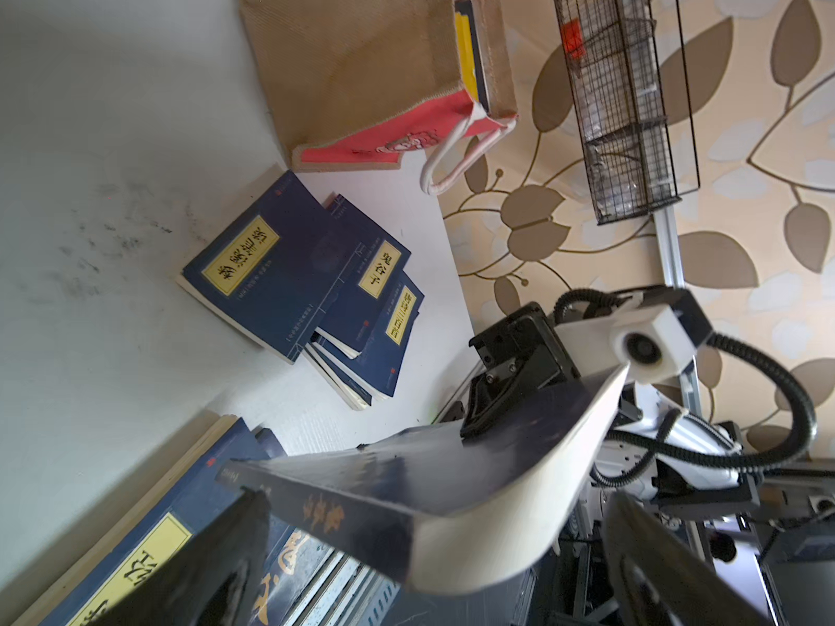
**If the image were mistakenly rotated a full 360 degrees, which side of centre would the book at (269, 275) land on, right or left?
A: left B: right**
A

**Bucketing x into two bins where bin 0 is the left half, which does the book fall in, column 1 or column 0?
A: column 0 B: column 1**
A

